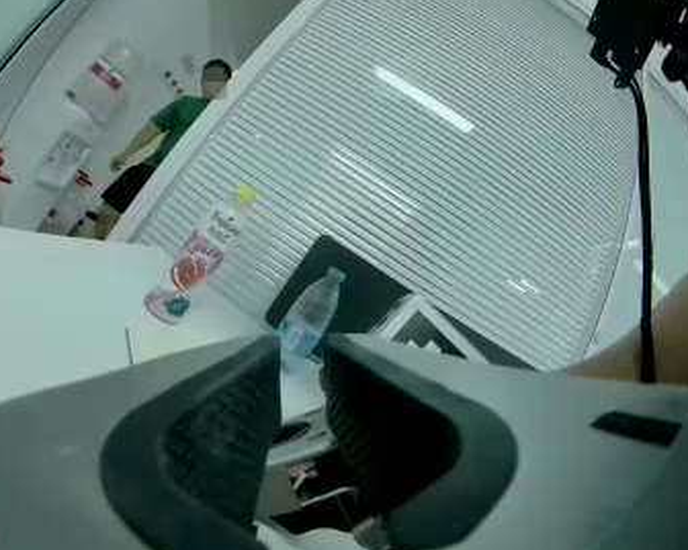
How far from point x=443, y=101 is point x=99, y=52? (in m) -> Close to 1.783 m.
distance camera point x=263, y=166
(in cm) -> I'd say 71.5 cm.
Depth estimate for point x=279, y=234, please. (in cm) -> Approximately 73.0 cm.
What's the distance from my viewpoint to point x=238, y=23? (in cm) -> Looks like 196.3 cm.
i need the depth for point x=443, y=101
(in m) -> The depth is 0.776 m.
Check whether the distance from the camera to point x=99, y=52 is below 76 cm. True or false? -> false
